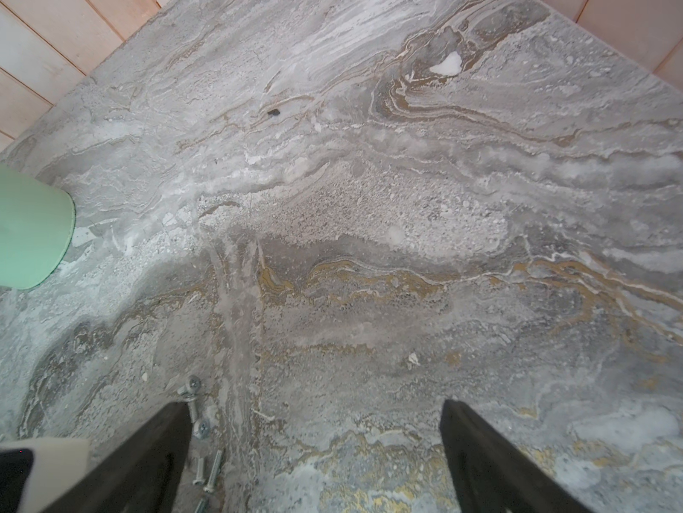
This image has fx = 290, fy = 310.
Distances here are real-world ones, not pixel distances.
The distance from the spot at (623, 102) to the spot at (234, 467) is 0.316 m.
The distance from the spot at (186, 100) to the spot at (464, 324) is 0.319 m.
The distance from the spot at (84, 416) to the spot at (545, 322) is 0.333 m.
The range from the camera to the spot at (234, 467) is 0.180 m.
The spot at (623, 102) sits 0.183 m from the camera.
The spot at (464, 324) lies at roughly 0.172 m from the camera.
